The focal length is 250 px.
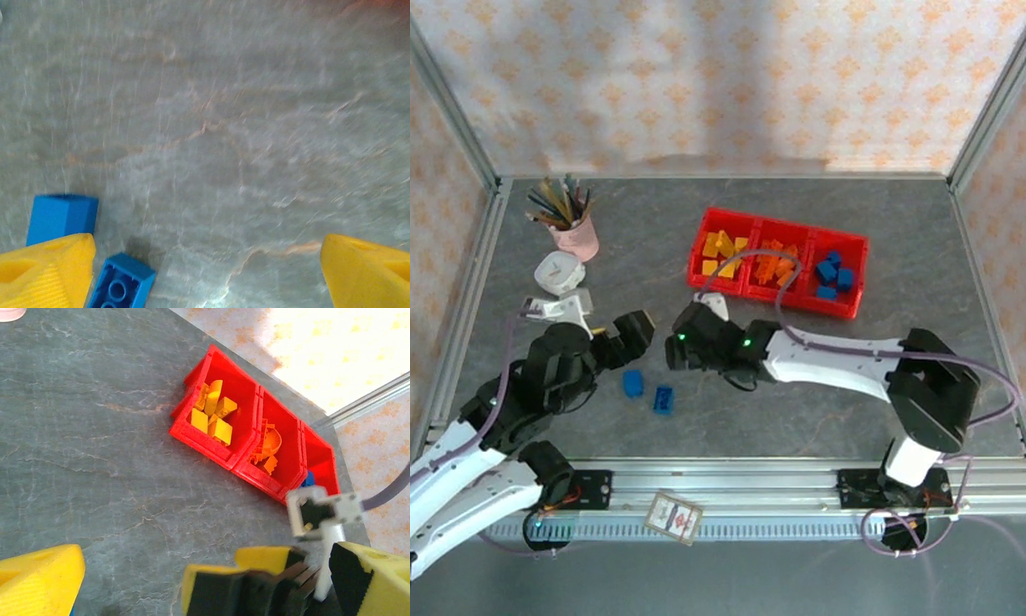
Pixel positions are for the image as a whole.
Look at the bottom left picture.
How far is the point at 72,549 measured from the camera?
9.0 cm

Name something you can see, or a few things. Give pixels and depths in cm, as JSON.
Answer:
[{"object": "red tray", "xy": [208, 448], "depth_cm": 38.7}]

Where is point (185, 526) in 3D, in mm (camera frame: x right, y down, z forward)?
(-24, 88, 349)

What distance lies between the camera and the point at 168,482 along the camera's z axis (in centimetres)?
36.2

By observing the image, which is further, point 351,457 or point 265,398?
point 351,457

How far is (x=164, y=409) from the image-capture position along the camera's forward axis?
412mm

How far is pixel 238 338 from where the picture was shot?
63.8 cm

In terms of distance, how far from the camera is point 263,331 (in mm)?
622

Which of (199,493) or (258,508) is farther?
(258,508)

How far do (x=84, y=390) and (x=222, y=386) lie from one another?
0.805 feet

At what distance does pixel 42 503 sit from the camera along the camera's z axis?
10.15 inches

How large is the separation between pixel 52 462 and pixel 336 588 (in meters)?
0.290

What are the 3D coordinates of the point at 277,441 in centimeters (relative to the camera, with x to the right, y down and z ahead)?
(15.1, -4.3, 50.2)

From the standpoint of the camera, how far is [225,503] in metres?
0.413

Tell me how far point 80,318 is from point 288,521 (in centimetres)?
50.4

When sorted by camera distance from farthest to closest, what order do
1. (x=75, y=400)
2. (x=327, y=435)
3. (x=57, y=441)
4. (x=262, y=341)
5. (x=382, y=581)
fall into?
(x=327, y=435), (x=262, y=341), (x=75, y=400), (x=57, y=441), (x=382, y=581)

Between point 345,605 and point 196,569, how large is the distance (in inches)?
4.87

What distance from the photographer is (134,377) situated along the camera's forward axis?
1.314ft
